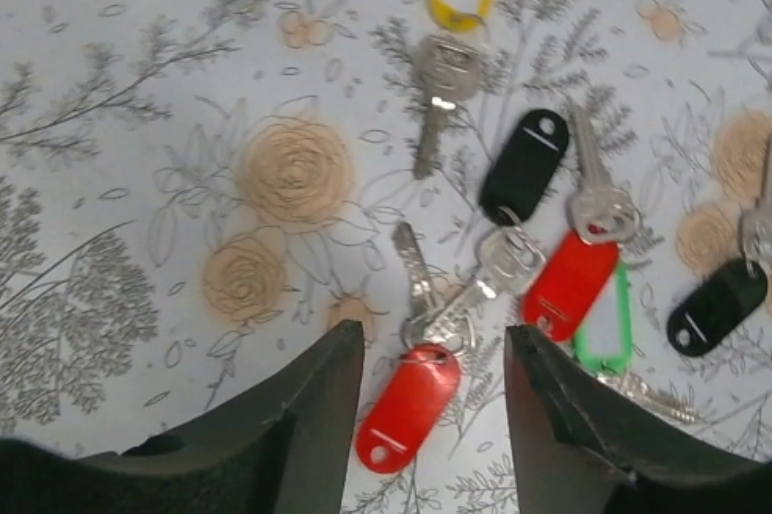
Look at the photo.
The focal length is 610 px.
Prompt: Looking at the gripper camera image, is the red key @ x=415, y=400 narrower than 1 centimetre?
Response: no

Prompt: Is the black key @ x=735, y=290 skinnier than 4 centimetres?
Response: yes

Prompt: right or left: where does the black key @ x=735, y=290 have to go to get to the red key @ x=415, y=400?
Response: left

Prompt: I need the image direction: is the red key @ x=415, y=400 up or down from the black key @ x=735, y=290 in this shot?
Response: down

